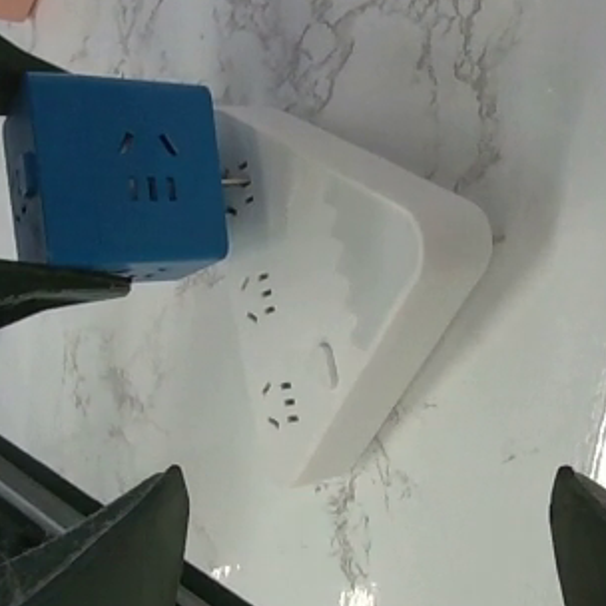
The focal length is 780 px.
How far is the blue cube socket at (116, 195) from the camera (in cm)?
24.4
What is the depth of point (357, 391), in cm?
26.6
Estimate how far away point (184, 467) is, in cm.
40.0
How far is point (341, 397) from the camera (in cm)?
26.6
